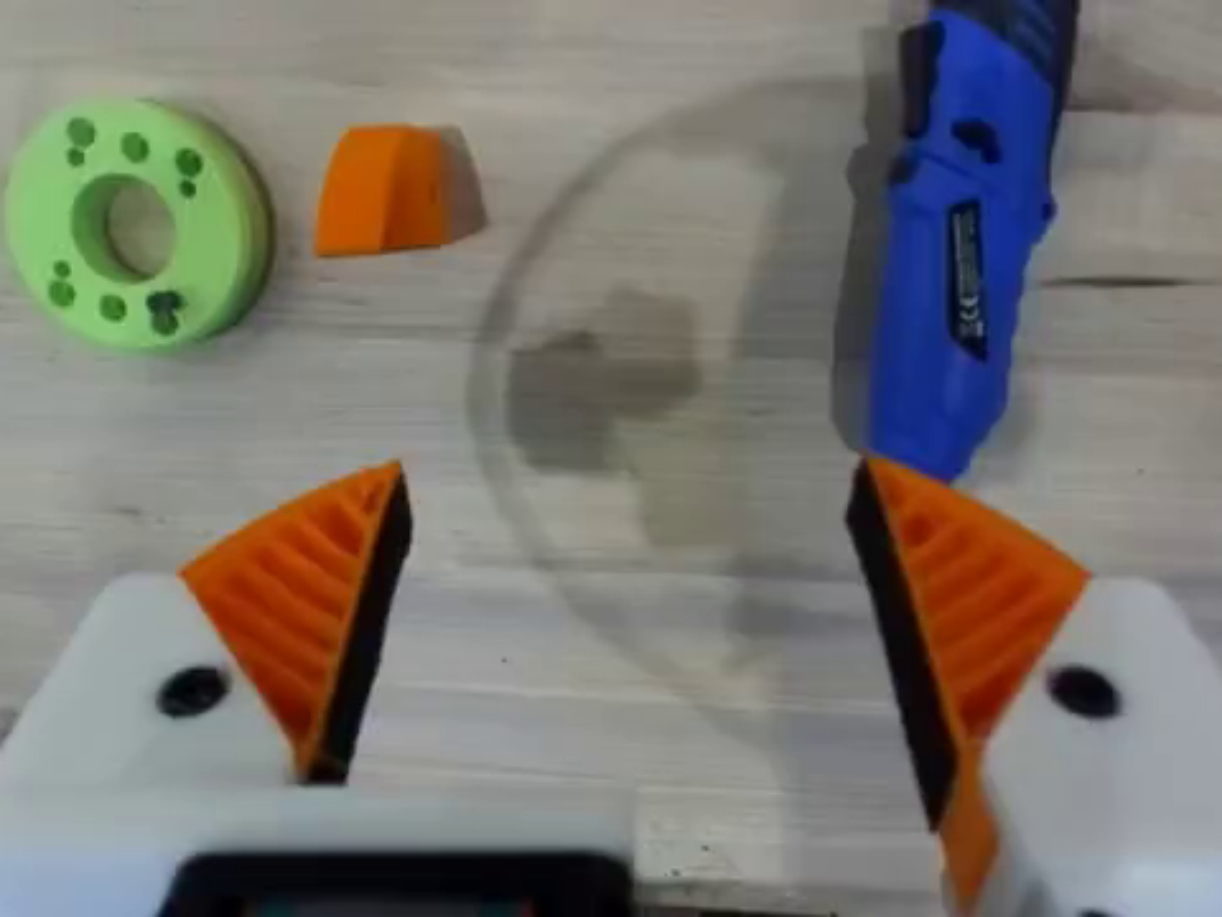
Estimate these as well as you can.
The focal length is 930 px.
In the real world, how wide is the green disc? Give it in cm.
9.1 cm.

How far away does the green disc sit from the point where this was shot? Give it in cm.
32.2 cm.

